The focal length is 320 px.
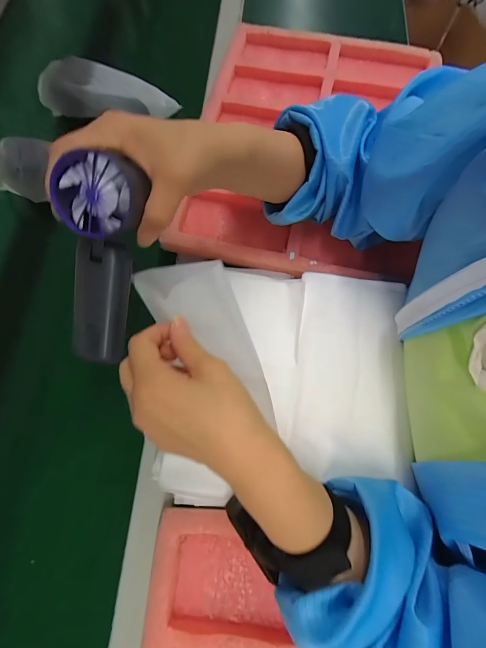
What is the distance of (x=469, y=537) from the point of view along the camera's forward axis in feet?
0.65

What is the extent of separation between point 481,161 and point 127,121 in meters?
0.23

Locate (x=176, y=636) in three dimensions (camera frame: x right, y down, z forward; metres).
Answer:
(-0.056, 0.263, 0.267)

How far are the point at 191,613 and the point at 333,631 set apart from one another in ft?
0.51

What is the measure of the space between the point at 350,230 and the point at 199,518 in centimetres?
33.6

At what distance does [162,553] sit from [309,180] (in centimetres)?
37.7

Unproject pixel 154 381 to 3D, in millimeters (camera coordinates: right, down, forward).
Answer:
(-58, 37, 206)

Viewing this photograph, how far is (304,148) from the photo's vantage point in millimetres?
312

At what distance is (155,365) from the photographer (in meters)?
0.22

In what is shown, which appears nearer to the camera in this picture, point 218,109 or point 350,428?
point 350,428

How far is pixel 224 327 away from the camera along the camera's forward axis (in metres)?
0.27

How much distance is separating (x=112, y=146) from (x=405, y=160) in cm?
22.5

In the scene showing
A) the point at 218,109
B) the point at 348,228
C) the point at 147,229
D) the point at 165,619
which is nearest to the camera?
the point at 147,229

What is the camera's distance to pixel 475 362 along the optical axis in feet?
0.74

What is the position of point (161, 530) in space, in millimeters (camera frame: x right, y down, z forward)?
(-75, 190, 292)

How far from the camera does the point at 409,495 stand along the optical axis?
10.12 inches

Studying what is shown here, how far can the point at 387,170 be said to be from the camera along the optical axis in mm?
271

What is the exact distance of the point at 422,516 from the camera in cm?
24.5

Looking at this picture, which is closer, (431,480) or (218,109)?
(431,480)

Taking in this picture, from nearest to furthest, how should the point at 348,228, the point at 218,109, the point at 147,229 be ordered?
the point at 147,229, the point at 348,228, the point at 218,109

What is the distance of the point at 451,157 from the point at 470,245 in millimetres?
64

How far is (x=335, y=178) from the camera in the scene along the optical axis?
31.5cm
